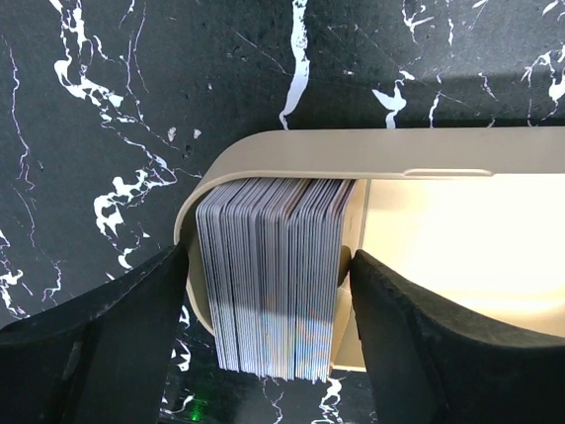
Pixel (322,37) sits 0.139 m from the camera.
The camera is separated from pixel (231,294) by 0.136 m.
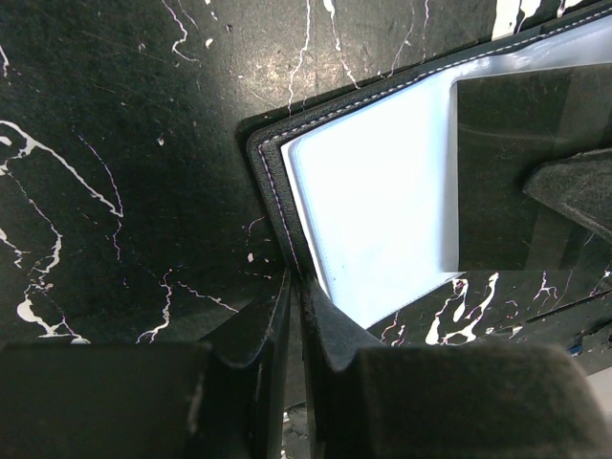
Pixel (476,401) sits 0.031 m from the camera.
The camera is separated from pixel (194,28) by 0.091 m.
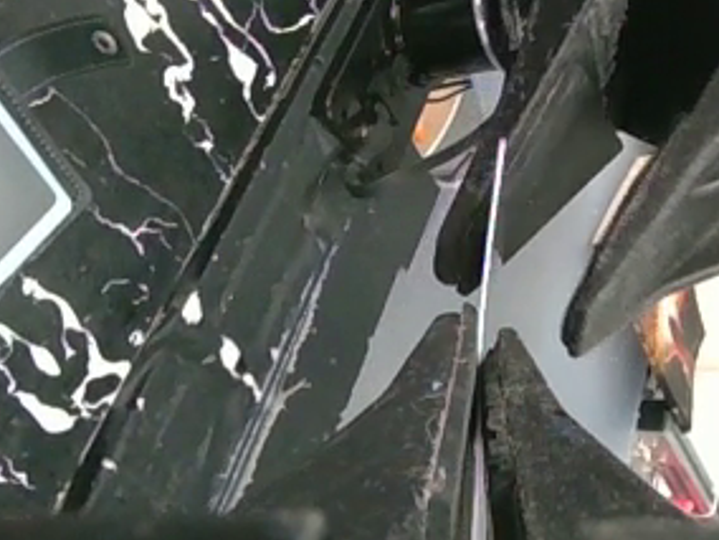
Pixel (482,404) sits 0.105 m from the camera.
The camera is separated from pixel (621,447) by 0.833 m.
